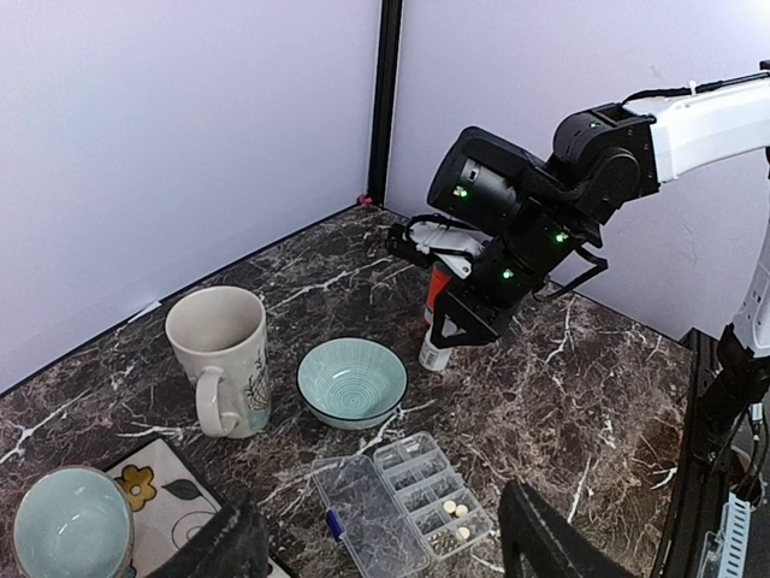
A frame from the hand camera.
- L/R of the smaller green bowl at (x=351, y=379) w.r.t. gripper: Left.
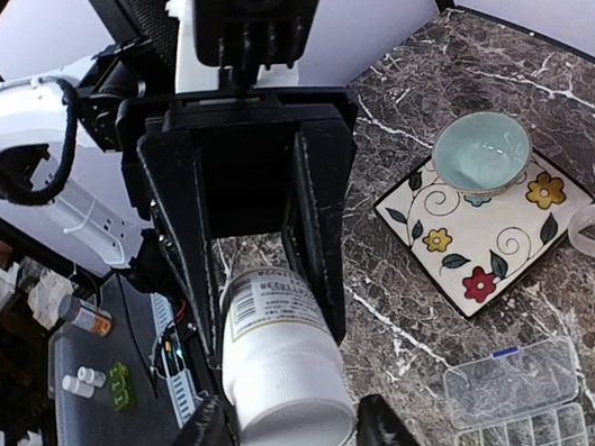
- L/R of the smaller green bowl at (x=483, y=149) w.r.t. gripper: Right.
